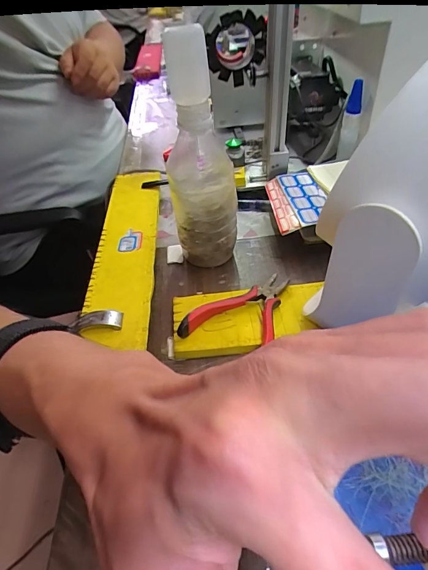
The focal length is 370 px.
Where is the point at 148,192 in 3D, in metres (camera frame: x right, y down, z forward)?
(-0.091, -0.127, 0.513)

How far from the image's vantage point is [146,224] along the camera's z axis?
0.452 m

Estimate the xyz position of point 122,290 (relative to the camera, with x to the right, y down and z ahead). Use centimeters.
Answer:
(-9.1, 0.5, 37.2)

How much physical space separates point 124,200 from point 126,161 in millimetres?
158

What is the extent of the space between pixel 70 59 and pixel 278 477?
67.0cm

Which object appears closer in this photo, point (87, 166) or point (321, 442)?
point (321, 442)

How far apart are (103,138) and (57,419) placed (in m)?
0.596

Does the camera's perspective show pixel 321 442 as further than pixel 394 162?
No

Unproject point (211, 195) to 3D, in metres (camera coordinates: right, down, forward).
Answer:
(-0.002, -0.080, 0.335)

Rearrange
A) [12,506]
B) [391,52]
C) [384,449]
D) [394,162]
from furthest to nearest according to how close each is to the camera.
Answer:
1. [12,506]
2. [391,52]
3. [394,162]
4. [384,449]

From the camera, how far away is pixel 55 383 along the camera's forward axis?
0.488 feet

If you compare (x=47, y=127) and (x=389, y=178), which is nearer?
(x=389, y=178)

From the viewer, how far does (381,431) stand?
0.065m

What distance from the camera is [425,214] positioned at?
0.673 feet

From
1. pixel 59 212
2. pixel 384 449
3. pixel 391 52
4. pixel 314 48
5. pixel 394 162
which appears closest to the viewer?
pixel 384 449

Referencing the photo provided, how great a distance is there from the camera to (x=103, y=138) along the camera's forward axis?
63.7cm

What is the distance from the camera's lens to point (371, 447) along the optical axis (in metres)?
0.070

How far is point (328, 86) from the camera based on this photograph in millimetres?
469

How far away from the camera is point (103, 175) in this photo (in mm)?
659

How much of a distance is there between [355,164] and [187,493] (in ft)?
0.642

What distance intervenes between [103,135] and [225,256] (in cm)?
39.2

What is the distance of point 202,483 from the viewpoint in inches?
2.80

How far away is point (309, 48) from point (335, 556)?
0.602 meters
